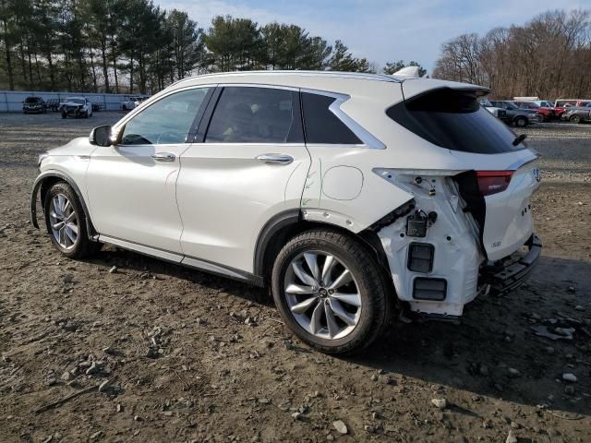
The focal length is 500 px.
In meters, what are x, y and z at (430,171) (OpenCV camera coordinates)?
(0.77, -0.29, 2.87)

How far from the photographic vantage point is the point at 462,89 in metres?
3.31

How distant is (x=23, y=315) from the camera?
384cm

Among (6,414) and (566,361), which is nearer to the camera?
(6,414)

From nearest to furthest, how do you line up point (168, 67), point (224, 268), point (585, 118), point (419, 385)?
1. point (419, 385)
2. point (224, 268)
3. point (585, 118)
4. point (168, 67)

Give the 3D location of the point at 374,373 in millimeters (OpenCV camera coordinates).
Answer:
(502, 967, 3201)

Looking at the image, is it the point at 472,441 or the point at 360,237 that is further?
the point at 360,237

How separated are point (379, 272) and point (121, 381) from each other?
170 cm

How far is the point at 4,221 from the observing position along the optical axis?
653 centimetres

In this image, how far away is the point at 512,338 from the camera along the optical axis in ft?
12.1

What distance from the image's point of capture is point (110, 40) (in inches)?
2357

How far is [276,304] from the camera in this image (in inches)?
139

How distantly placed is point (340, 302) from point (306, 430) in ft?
2.88

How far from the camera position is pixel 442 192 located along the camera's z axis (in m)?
2.90

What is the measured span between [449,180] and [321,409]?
1.49 m

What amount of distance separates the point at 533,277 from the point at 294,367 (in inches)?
111

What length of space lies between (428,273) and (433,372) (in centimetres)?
72

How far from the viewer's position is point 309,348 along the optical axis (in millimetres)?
3480

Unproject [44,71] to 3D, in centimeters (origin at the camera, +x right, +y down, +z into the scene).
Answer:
(-2949, -1765, 5919)

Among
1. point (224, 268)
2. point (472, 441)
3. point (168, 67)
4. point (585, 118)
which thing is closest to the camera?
point (472, 441)

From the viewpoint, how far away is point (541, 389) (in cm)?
305

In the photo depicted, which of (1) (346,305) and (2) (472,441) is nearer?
(2) (472,441)

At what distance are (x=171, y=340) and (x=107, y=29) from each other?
62.7 metres
